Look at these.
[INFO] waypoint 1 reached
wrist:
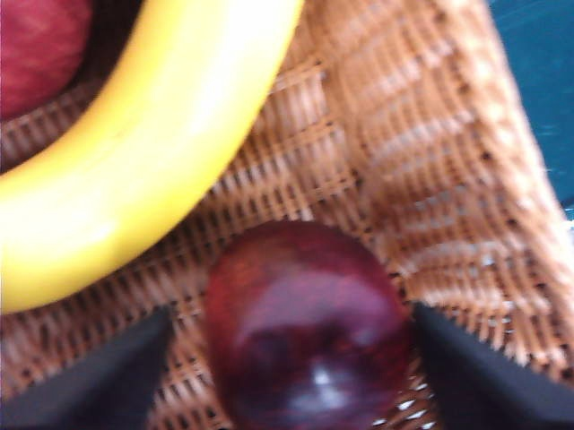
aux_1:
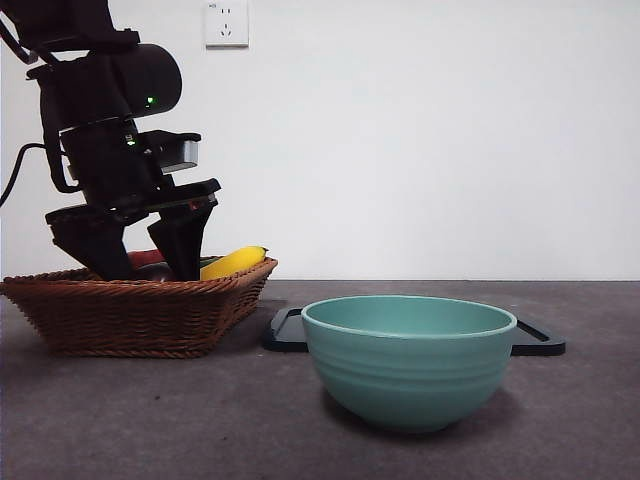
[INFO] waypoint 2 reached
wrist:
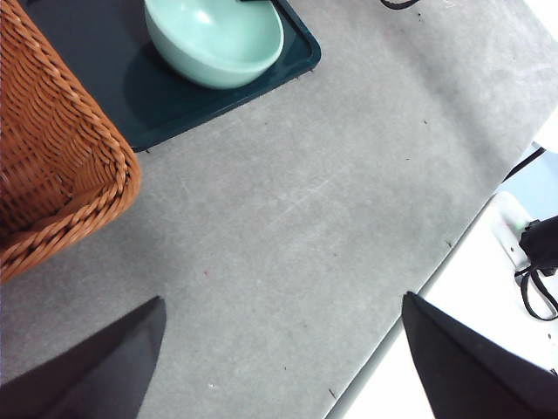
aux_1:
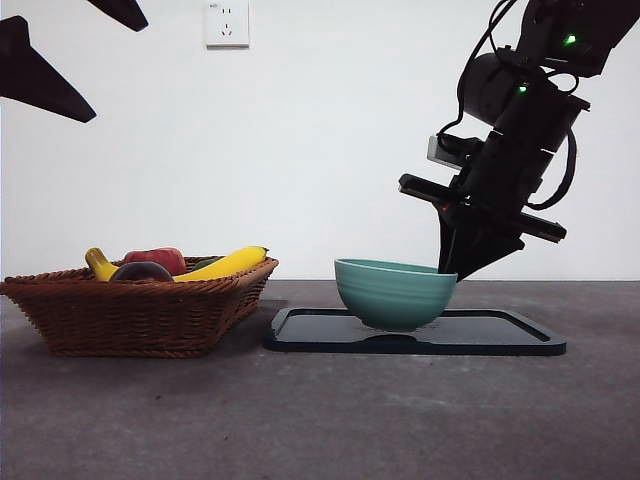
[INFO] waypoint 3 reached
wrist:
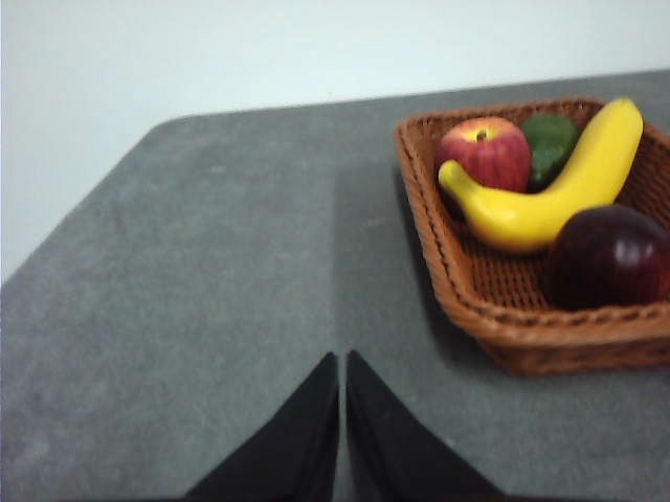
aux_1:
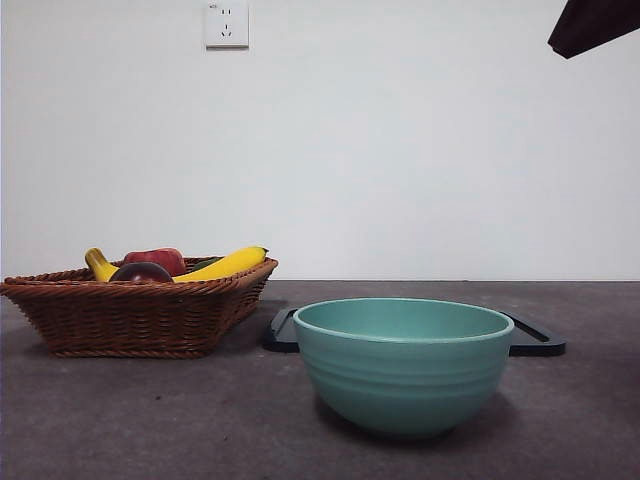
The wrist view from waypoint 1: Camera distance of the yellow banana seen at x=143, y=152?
11.3cm
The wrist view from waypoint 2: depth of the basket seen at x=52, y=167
27.9cm
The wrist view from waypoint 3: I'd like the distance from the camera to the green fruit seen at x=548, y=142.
36.6cm
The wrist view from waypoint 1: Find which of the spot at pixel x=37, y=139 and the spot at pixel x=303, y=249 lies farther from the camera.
the spot at pixel x=37, y=139
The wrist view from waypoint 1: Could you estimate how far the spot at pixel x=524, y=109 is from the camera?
17.7cm
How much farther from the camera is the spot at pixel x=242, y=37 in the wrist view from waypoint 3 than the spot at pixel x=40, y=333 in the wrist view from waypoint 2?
39.9cm
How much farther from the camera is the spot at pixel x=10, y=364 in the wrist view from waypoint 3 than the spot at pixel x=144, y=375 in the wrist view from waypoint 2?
19.4cm
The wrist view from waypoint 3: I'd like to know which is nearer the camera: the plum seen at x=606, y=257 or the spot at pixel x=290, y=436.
the spot at pixel x=290, y=436
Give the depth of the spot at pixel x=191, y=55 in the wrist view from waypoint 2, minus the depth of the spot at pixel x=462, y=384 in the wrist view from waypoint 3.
4.8cm
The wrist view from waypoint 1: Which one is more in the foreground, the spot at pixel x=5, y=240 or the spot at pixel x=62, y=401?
the spot at pixel x=62, y=401
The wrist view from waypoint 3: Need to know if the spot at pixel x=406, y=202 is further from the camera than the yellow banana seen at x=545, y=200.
yes
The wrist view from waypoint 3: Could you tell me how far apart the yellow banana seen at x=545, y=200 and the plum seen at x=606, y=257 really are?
7.1cm
